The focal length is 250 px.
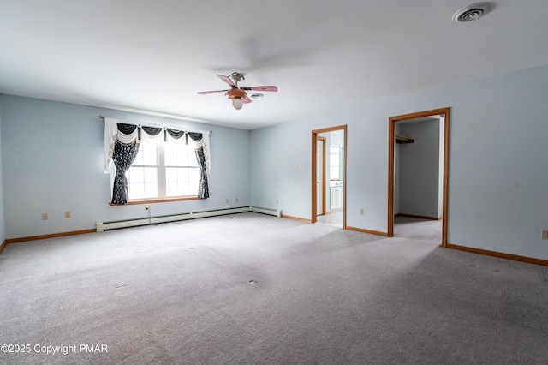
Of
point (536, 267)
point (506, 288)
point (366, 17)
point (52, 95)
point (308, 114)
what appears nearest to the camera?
point (366, 17)

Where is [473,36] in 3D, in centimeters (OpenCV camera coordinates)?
(192, -141, 239)

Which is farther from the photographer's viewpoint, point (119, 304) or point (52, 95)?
point (52, 95)

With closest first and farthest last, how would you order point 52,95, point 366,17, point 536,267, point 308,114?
1. point 366,17
2. point 536,267
3. point 52,95
4. point 308,114

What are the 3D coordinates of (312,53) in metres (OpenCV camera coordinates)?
(0.42, -1.42, 2.74)

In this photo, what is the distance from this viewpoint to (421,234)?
15.5ft

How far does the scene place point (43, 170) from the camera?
440 cm

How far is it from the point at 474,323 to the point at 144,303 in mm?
2751

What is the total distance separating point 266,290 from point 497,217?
3333 millimetres

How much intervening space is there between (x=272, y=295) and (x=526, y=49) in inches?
146

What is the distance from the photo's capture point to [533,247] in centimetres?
317

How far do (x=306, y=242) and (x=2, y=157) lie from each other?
520 cm

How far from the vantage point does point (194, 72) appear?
324 cm

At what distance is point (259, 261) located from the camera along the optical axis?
10.8ft

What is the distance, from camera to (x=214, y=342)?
5.66 feet

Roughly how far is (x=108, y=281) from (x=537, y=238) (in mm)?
5170

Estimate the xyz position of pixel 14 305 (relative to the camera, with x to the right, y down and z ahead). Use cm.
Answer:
(-231, 109, 221)

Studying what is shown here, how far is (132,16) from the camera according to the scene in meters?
2.10

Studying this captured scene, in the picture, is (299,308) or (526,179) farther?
(526,179)

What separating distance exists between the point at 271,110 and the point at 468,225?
392 centimetres

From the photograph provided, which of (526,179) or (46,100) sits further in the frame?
(46,100)

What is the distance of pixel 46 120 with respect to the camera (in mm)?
4426

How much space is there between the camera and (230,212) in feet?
22.9
